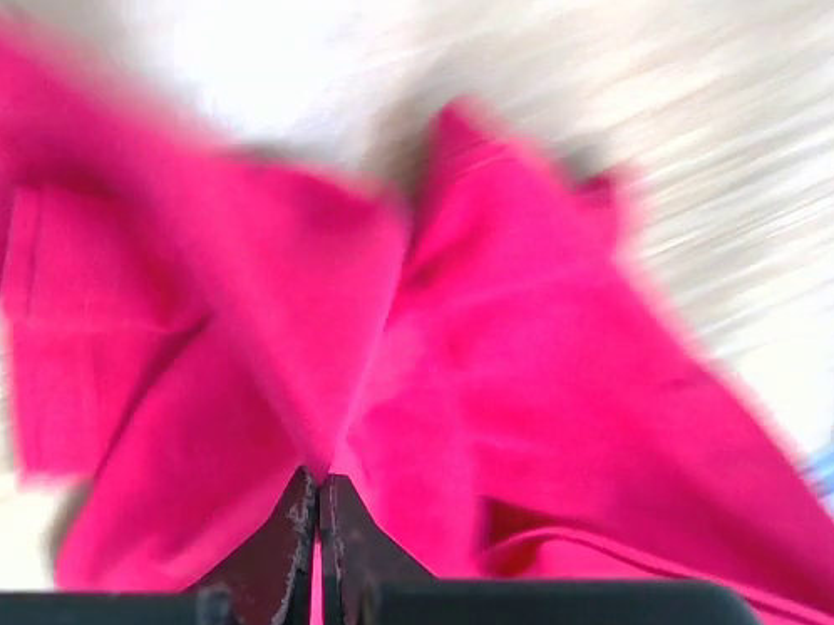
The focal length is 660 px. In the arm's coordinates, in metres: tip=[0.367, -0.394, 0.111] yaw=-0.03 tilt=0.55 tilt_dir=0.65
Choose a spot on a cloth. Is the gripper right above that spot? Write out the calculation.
Cloth: at (325, 339)
Where the gripper would land: (206, 331)
Offset right in the image ≈ 0.023 m
Offset up in the image ≈ 0.012 m
Image right, in the arm's axes = (cos(yaw), sin(yaw)) = (cos(-0.03), sin(-0.03)) = (1.000, -0.030)
Image up, in the arm's axes = (-sin(yaw), cos(yaw)) = (0.030, 1.000)
Move = offset right × image right + offset up × image up = 0.023 × (1.000, -0.030) + 0.012 × (0.030, 1.000) = (0.023, 0.011) m
Goal = tip + move = (0.367, -0.394) + (0.023, 0.011) = (0.390, -0.383) m
Length of the move = √(0.023² + 0.011²) = 0.025 m
Lined up (within 0.02 m)? 0.025 ≥ 0.02, so no
